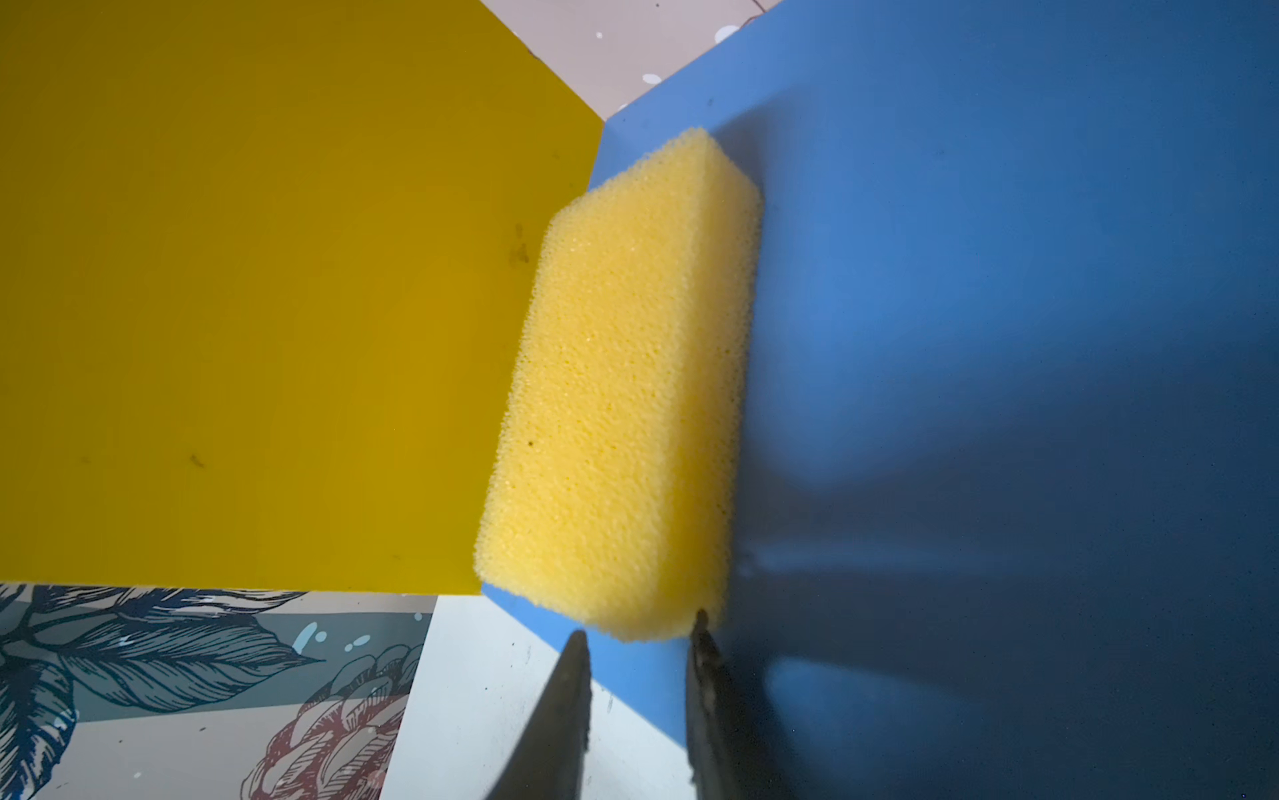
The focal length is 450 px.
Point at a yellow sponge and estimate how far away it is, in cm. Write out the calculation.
Location: (610, 485)
Edge pixels: (595, 627), (639, 163)
Apparent size = sqrt((639 - 595)^2 + (627 - 163)^2) = 466 px
Real size ≈ 10.4 cm
Distance = focal length * real size / apparent size = 450 * 10.4 / 466 = 10.0 cm
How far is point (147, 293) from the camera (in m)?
0.111
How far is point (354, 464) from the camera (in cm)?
14.2
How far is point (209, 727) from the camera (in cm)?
42.1
